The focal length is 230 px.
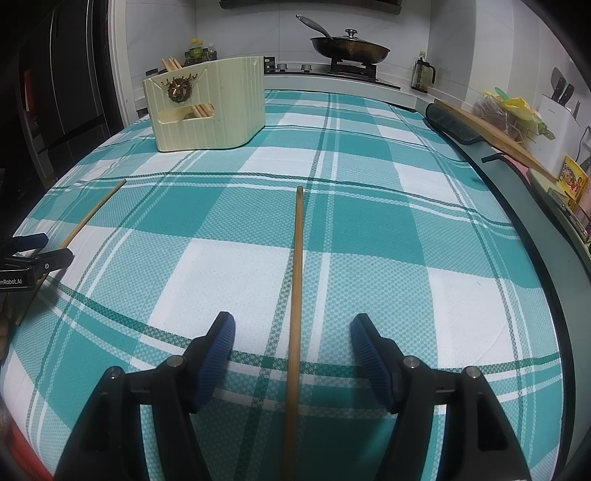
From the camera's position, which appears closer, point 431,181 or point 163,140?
point 431,181

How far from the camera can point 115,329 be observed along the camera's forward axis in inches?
4.31

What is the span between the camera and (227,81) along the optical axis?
7.83 inches

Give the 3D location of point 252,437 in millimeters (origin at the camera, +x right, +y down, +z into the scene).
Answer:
(-18, 85, 80)

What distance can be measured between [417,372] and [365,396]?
4.1cm

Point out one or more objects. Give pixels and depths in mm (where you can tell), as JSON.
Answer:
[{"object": "holder", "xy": [210, 105], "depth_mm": 225}, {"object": "pan", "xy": [349, 46]}]

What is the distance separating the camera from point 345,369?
0.104 metres

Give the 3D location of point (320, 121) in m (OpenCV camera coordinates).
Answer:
(0.051, -0.239, 0.352)

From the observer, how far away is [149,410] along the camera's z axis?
0.265 feet

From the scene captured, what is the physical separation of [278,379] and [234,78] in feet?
0.962

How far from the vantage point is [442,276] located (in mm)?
140

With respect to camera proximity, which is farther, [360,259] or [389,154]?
[389,154]

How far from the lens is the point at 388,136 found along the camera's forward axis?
31.9cm

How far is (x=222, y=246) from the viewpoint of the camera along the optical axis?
0.157 meters

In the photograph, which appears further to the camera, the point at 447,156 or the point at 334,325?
the point at 447,156

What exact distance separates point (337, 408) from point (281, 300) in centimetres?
6.8

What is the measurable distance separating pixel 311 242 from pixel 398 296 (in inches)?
2.75

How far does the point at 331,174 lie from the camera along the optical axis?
0.224 metres
